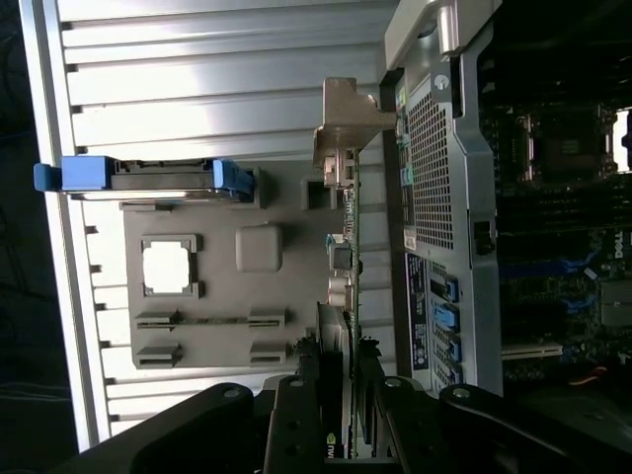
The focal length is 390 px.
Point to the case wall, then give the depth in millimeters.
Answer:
[444,197], 264 millimeters

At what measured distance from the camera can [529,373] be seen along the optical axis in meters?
0.386

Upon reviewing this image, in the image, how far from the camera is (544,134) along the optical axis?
0.370 m

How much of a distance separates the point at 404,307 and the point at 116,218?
30.4 cm

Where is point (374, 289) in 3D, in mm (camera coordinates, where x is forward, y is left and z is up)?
(402, -62, -49)

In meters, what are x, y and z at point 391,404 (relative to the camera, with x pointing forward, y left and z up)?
(0.097, -0.019, -0.041)

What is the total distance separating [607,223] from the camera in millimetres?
379

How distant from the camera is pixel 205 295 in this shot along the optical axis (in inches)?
15.48

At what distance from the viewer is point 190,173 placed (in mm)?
237

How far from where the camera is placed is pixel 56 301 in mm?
1255

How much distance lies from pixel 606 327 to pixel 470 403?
15.46 inches

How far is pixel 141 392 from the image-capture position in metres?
0.408

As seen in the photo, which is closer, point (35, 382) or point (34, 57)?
point (34, 57)

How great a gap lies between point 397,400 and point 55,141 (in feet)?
1.397

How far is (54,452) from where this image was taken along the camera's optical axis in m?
1.325

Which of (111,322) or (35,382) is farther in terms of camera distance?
(35,382)

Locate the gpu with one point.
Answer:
(353,256)

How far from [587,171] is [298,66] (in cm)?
30.0

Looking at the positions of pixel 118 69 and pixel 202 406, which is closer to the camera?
pixel 202 406
